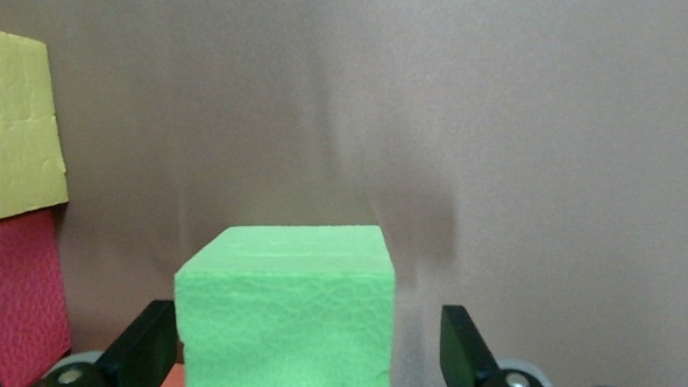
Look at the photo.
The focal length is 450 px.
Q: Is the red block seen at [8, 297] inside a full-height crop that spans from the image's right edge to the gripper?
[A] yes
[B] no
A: B
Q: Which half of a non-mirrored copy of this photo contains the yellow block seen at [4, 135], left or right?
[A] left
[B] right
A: A
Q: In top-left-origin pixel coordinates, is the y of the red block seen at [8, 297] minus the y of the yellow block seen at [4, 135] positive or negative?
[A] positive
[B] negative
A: A
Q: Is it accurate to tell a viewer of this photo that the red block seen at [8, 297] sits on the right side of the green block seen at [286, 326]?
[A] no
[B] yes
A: A
